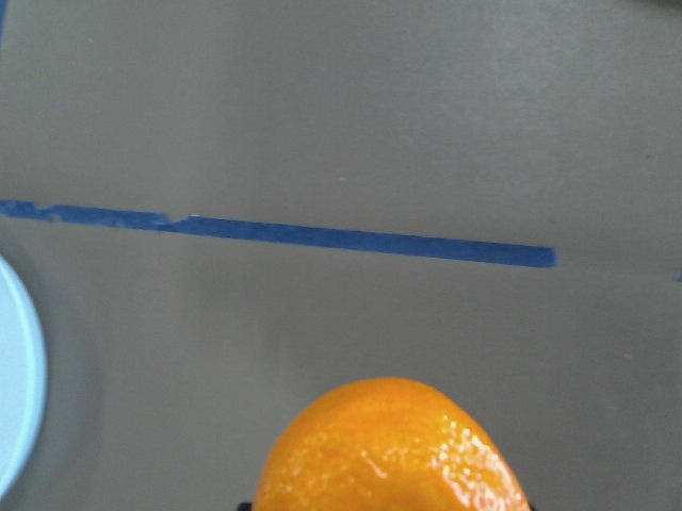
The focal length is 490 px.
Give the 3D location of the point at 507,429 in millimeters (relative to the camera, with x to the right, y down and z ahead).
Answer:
(75, 80, 222)

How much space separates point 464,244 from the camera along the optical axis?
0.23m

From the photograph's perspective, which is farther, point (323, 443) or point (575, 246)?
point (575, 246)

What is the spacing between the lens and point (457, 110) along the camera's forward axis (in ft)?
0.79

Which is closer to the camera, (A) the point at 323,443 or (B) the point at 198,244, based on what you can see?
(A) the point at 323,443

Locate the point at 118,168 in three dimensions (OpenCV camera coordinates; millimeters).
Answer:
(-116, -44, 257)

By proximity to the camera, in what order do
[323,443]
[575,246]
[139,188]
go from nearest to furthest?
[323,443], [575,246], [139,188]

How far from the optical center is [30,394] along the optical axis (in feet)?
0.80

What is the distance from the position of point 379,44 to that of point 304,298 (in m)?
0.13

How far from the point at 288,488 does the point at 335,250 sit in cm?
11.7

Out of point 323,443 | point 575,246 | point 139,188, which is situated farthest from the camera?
point 139,188

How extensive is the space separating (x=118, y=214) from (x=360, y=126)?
0.13 m

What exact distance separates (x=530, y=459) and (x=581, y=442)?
0.93 inches

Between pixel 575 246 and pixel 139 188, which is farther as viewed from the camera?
pixel 139 188

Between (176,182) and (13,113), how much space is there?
0.10 m

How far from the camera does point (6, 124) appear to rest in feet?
0.87

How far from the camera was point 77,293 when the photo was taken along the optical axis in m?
0.25

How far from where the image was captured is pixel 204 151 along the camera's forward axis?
0.830 ft

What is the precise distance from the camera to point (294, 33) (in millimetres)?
254

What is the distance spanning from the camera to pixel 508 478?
0.526 feet

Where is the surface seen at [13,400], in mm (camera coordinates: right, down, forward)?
(-164, 74, 245)

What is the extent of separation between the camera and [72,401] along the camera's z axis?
0.25 meters

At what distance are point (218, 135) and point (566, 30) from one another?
0.18m
